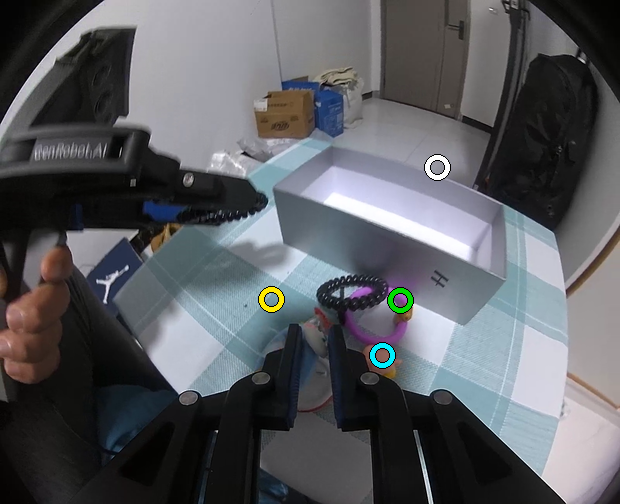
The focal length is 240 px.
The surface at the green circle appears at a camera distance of 169 mm.
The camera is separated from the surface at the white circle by 1087 mm.
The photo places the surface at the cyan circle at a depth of 136 mm.
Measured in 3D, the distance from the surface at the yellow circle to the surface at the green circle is 101 mm.
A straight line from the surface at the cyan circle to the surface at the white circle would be 1281 mm long.
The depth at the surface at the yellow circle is 189 mm.
